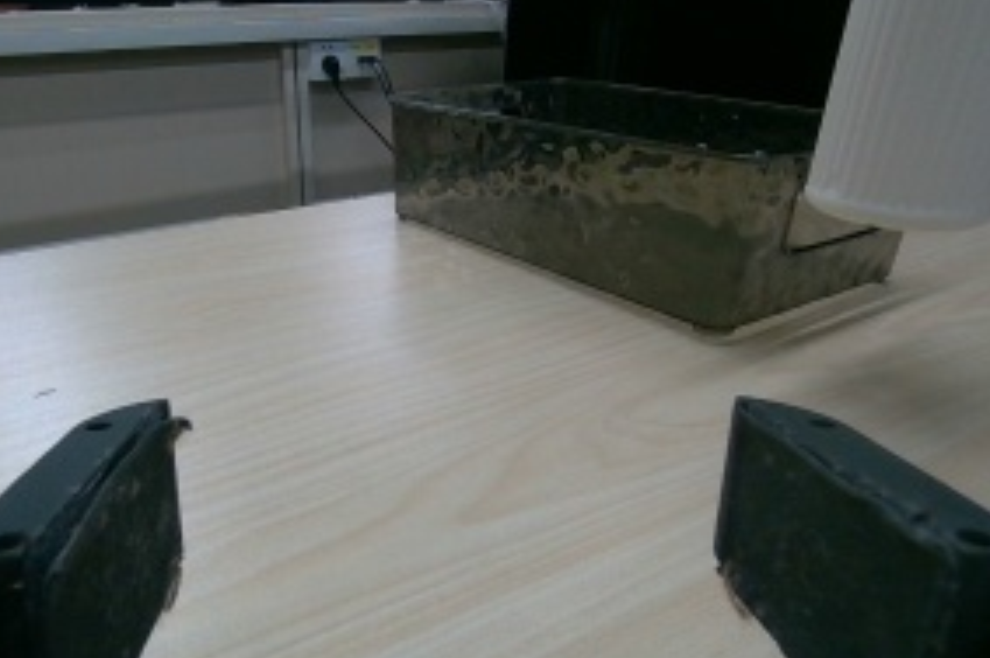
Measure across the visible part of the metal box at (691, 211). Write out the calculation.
Actual size ~ 28.1 cm
Edges: (398, 174), (898, 237)
Size in the image = sqrt((898 - 398)**2 + (237 - 174)**2) = 504 px
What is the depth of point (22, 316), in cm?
37.0
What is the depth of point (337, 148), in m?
1.760
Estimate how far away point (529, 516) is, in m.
0.231
